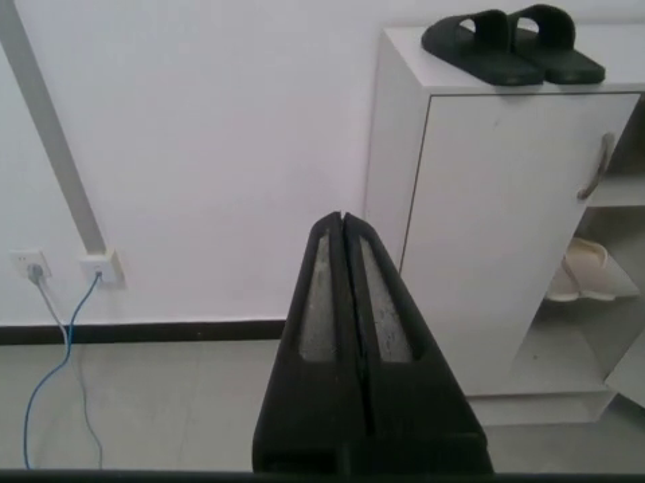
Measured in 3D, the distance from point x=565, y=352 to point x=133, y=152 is 91 centimetres.
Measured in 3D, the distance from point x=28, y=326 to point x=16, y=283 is 13 centimetres.
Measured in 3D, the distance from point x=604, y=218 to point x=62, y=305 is 111 centimetres.
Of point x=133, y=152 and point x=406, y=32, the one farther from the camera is point x=133, y=152.
